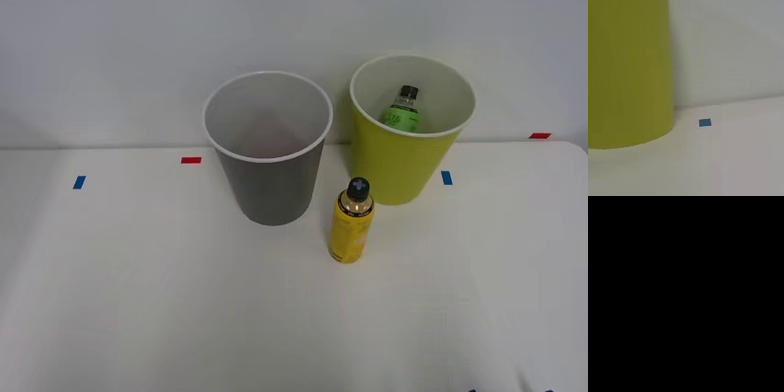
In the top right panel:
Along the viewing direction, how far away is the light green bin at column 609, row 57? 447 millimeters
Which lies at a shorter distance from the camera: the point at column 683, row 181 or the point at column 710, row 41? The point at column 683, row 181
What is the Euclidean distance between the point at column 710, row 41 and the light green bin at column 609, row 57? 235 millimeters
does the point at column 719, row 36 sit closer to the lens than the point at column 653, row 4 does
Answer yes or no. No
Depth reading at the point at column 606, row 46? 443 millimeters
